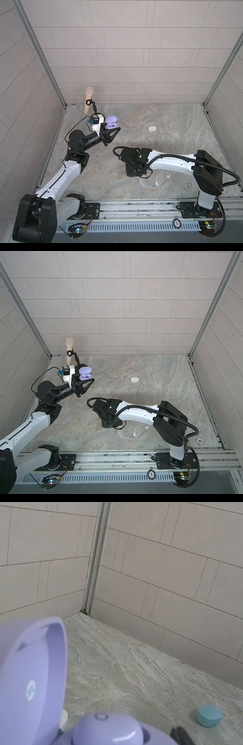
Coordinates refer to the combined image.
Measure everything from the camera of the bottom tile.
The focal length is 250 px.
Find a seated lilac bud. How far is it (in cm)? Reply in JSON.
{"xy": [104, 736], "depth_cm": 7.6}
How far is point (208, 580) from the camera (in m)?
0.775
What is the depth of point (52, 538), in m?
0.728
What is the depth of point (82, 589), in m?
0.956
